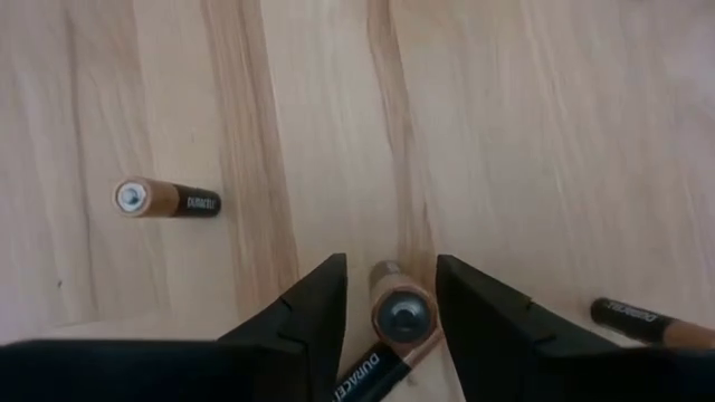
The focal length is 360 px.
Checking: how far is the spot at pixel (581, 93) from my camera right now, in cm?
12.7 cm
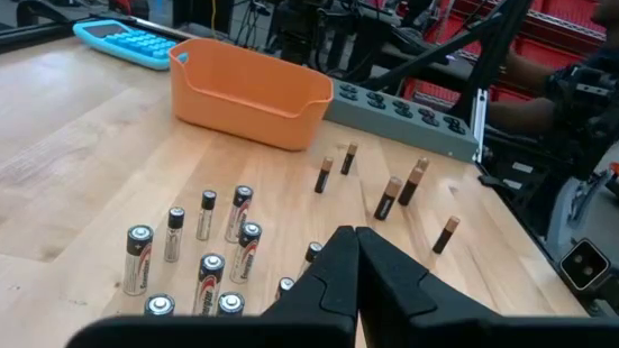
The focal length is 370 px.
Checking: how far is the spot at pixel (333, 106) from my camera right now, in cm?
61.3 cm
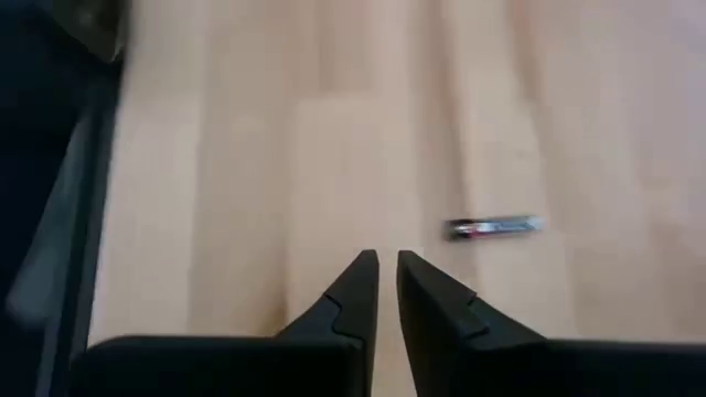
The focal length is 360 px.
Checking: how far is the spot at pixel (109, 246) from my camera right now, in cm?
16.9 cm
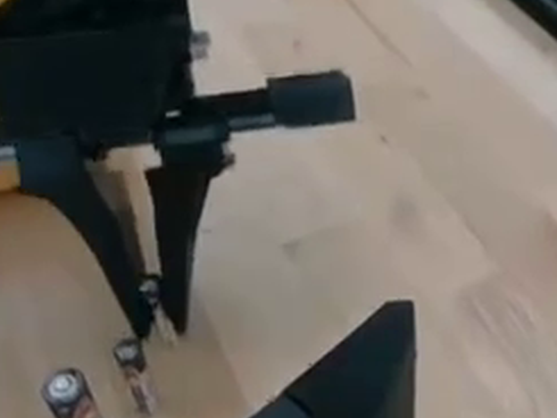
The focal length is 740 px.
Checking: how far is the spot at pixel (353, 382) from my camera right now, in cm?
7.7 cm
